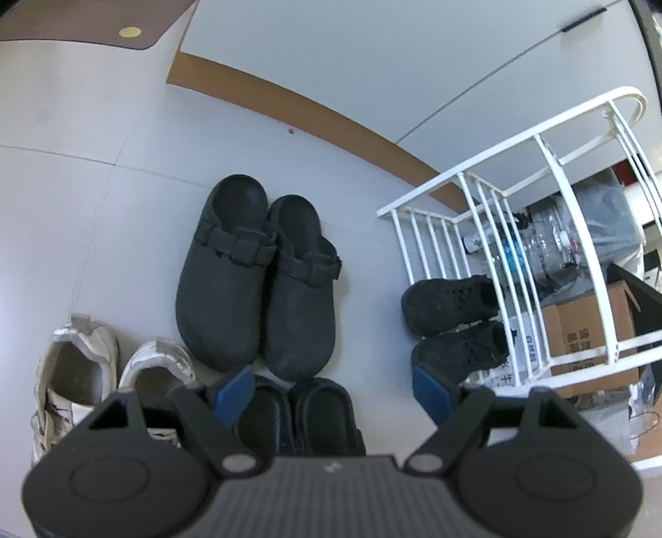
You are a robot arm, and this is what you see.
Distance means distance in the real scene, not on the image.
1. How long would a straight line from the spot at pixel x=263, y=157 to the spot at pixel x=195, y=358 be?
0.338 meters
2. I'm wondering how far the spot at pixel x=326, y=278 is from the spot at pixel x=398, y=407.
0.276 meters
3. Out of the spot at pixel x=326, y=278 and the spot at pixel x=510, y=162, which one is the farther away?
the spot at pixel x=510, y=162
